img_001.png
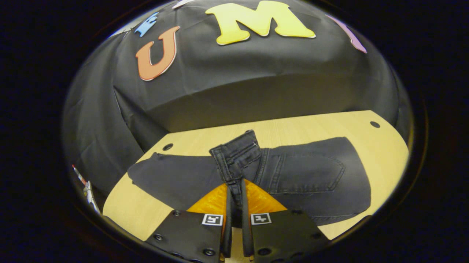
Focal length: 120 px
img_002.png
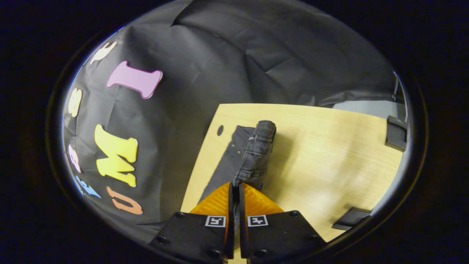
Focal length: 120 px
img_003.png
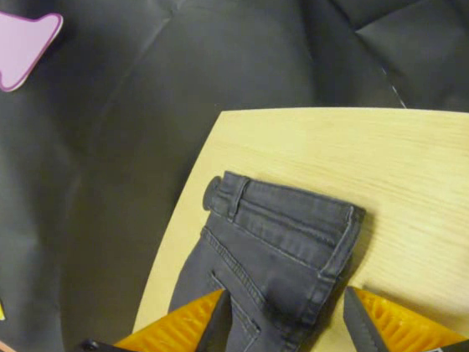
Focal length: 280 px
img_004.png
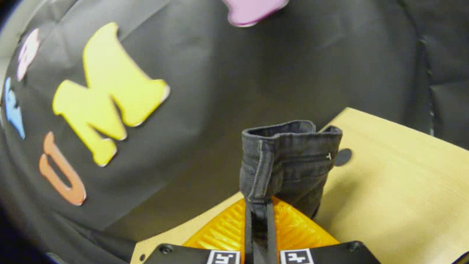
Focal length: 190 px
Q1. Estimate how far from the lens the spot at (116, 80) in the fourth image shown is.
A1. 0.445 metres

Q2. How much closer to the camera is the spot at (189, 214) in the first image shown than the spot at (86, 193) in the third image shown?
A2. 0.400 metres

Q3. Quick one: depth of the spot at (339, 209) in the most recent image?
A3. 0.292 metres

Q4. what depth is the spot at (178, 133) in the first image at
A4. 0.590 metres

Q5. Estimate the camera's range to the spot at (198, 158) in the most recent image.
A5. 0.549 metres

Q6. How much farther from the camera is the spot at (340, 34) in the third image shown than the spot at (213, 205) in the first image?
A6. 0.482 metres

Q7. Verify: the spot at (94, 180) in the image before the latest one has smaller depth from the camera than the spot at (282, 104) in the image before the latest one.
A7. yes

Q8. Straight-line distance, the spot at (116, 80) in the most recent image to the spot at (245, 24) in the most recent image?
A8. 0.383 metres

